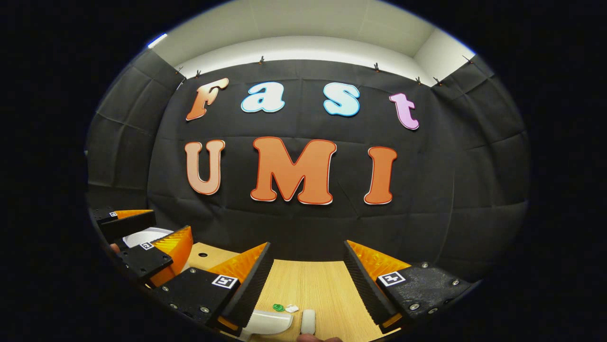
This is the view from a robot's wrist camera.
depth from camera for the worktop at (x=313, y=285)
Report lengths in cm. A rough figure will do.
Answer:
41cm.
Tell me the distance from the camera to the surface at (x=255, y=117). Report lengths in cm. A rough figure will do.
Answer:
61cm.
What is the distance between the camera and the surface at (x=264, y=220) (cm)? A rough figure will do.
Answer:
60cm.
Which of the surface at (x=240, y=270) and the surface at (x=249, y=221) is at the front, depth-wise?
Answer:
The surface at (x=240, y=270).
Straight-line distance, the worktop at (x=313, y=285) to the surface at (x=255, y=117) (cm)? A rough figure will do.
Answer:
81cm.
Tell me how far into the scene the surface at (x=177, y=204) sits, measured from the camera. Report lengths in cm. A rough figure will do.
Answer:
58cm.
